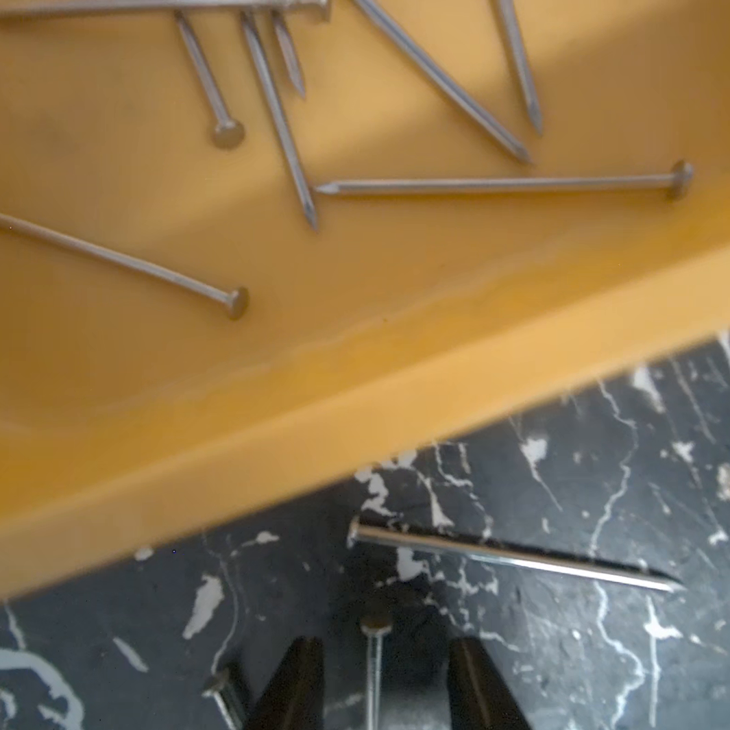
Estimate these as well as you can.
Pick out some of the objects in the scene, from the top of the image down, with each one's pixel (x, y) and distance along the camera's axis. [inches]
1. silver metal nail: [511, 27], 3.5 in
2. silver metal nail: [449, 86], 3.6 in
3. silver metal nail: [227, 133], 3.6 in
4. silver metal nail: [676, 182], 3.6 in
5. silver metal nail: [358, 532], 3.8 in

